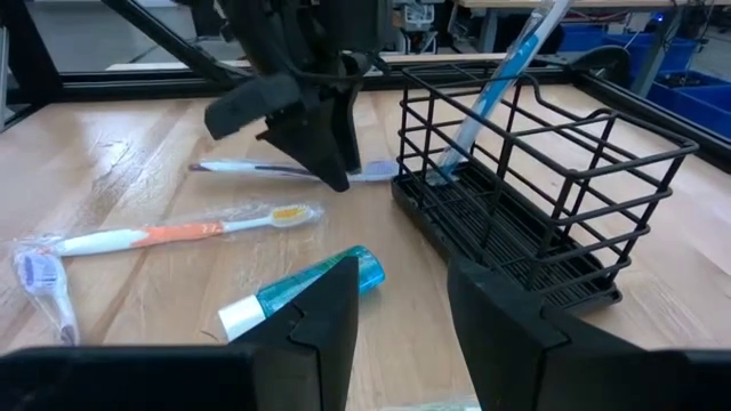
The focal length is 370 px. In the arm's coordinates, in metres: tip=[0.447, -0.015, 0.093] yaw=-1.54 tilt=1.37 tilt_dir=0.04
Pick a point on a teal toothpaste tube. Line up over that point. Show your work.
Teal toothpaste tube: pixel (240, 315)
Where the gripper would land: below the image
Error right in the image ~ -0.076 m
Error up in the image ~ 0.044 m
Image right, in the arm's axes = (cos(yaw), sin(yaw)) = (cos(-1.54), sin(-1.54)) = (0.031, -1.000)
Image up, in the arm's axes = (-sin(yaw), cos(yaw)) = (1.000, 0.031)
Move = error right * image right + error up * image up = -0.076 * (0.031, -1.000) + 0.044 * (1.000, 0.031) = (0.042, 0.077) m
Goal = tip + move = (0.447, -0.015) + (0.042, 0.077) = (0.489, 0.062) m
Distance to move = sqrt(0.042**2 + 0.077**2) = 0.088 m
Already lined up (within 0.02 m)? 0.088 >= 0.02, so no
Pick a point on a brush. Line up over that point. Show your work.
Brush: pixel (115, 240)
Where the gripper would land: below the image
Error right in the image ~ -0.183 m
Error up in the image ~ 0.113 m
Image right, in the arm's axes = (cos(yaw), sin(yaw)) = (cos(-1.54), sin(-1.54)) = (0.031, -1.000)
Image up, in the arm's axes = (-sin(yaw), cos(yaw)) = (1.000, 0.031)
Move = error right * image right + error up * image up = -0.183 * (0.031, -1.000) + 0.113 * (1.000, 0.031) = (0.107, 0.187) m
Goal = tip + move = (0.447, -0.015) + (0.107, 0.187) = (0.554, 0.172) m
Distance to move = sqrt(0.107**2 + 0.187**2) = 0.215 m
Already lined up (within 0.02 m)? 0.215 >= 0.02, so no
